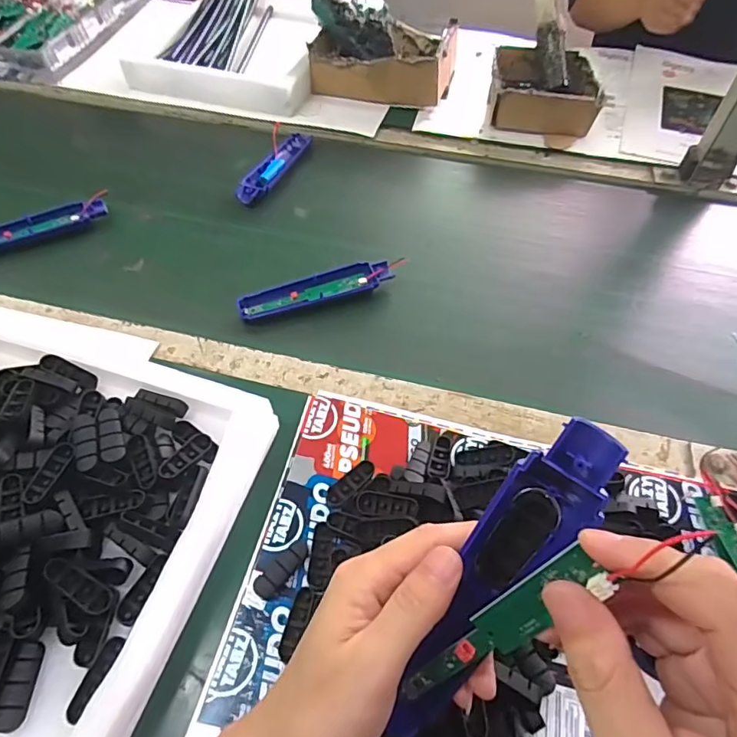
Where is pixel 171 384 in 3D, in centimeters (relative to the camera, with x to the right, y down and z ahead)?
(-17.4, 1.4, 44.6)

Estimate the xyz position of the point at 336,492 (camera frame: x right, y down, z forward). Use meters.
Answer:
(-0.025, 0.099, 0.406)

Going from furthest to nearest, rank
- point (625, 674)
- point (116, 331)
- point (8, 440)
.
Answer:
point (116, 331)
point (8, 440)
point (625, 674)

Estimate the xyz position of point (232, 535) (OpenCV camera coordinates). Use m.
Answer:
(-0.108, 0.132, 0.403)

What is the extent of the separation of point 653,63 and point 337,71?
1.949ft

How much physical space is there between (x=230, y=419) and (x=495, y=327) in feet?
0.969

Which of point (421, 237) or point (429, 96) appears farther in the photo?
point (429, 96)

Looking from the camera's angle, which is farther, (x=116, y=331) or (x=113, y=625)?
(x=116, y=331)

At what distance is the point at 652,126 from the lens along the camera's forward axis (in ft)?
2.590

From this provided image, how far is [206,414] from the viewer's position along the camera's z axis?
0.428m

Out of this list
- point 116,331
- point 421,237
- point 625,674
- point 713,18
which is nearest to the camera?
point 625,674

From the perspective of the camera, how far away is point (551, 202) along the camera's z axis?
2.209ft

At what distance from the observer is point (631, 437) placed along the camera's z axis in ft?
1.518

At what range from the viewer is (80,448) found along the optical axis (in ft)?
1.254

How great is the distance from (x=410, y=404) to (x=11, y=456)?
1.058 ft

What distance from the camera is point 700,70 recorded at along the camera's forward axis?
90.1cm

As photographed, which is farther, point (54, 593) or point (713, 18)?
point (713, 18)

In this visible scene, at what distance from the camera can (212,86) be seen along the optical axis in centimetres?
77.4

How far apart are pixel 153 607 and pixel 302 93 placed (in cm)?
74.0

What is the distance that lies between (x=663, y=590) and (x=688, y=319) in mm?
516

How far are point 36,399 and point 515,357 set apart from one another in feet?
1.463

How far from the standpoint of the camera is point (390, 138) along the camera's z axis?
0.757 metres

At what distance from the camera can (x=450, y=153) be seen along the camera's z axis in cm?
74.9
